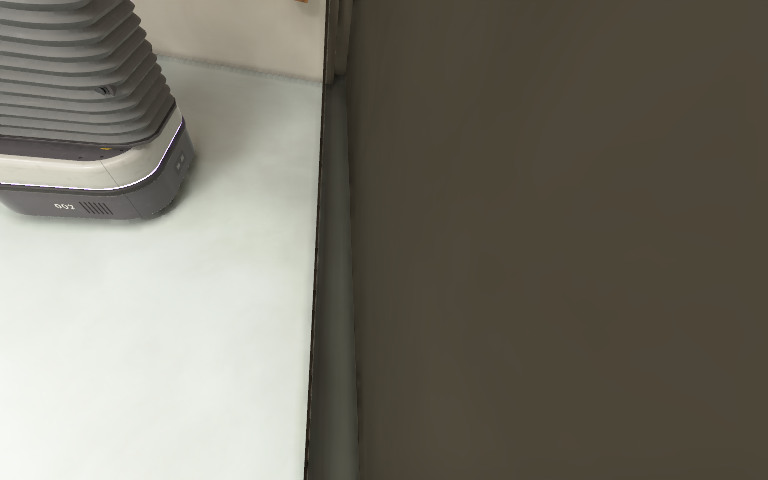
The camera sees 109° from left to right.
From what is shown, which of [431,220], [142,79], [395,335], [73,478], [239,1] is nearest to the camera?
[431,220]

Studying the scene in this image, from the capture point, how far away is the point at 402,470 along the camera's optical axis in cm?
39.0

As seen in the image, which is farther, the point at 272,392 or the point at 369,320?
the point at 272,392

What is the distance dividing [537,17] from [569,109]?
0.249ft

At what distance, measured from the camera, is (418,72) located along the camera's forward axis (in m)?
0.401

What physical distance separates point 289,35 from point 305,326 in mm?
1572

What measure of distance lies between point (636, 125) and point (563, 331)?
10.3 cm

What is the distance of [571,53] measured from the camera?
0.152 m

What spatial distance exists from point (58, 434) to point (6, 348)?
10.83 inches

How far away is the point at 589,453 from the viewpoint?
132mm

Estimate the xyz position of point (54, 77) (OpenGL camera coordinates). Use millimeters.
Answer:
(-762, 376, -643)

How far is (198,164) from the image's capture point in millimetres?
1164

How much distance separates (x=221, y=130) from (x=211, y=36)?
0.639 m

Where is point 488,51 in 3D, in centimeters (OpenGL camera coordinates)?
(8.6, 15.6, -23.0)

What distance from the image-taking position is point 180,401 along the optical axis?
0.709m

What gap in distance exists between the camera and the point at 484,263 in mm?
222

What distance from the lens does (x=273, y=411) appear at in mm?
738

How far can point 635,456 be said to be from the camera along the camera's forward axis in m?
0.113

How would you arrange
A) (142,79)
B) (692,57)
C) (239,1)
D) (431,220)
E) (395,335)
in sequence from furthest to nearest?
(239,1) > (142,79) > (395,335) > (431,220) > (692,57)

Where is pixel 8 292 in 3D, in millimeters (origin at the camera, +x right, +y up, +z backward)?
(-1030, -144, -763)

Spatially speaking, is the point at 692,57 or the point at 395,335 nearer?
the point at 692,57

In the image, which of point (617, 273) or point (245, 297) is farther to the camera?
point (245, 297)

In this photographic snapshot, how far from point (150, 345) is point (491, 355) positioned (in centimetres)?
93.3
